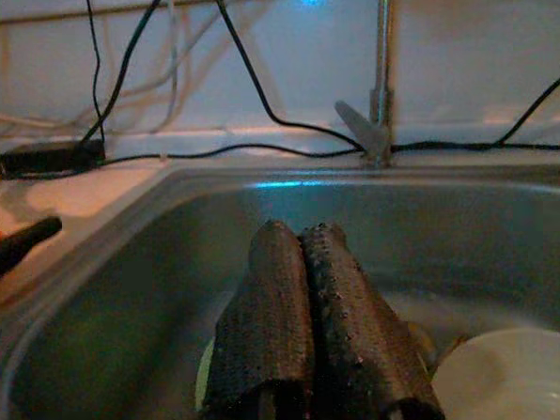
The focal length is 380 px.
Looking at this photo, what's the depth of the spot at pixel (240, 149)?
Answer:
The spot at pixel (240, 149) has a depth from the camera of 20.5 in.
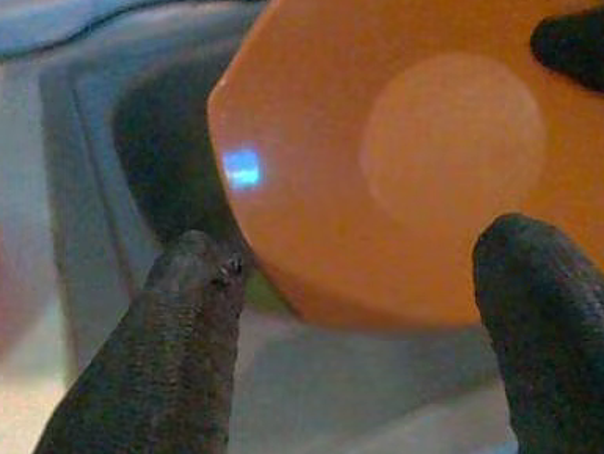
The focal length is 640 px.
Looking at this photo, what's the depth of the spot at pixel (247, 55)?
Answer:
The spot at pixel (247, 55) has a depth from the camera of 11.7 in.
